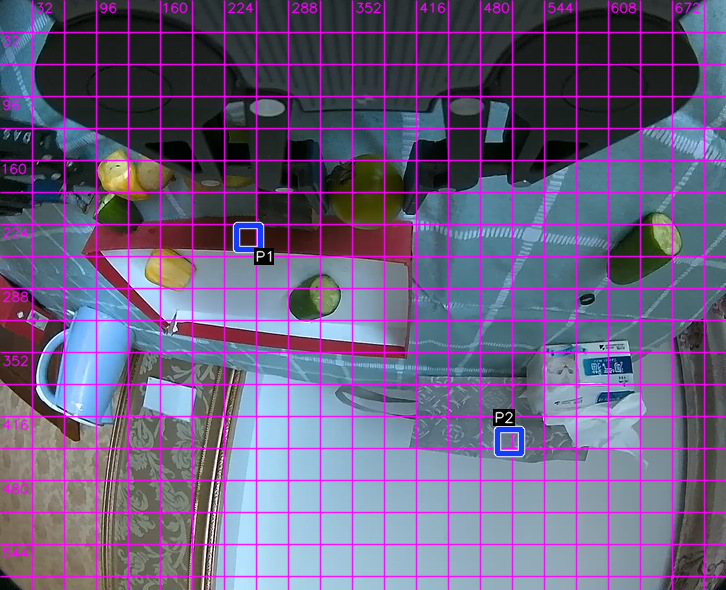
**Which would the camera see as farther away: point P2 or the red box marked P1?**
point P2

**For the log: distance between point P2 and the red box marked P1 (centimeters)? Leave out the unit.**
45.8

